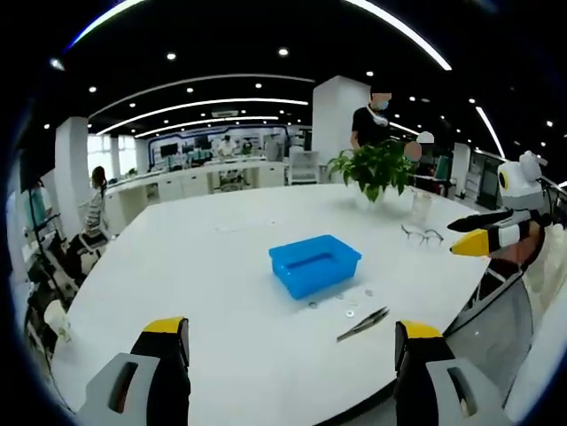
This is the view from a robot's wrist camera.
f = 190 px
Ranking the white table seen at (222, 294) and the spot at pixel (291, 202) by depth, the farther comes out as the spot at pixel (291, 202).
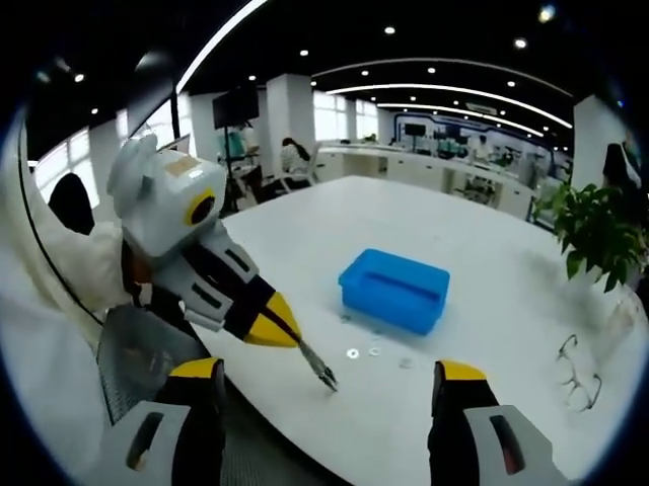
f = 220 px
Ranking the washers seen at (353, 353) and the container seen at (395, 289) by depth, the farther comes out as the container.
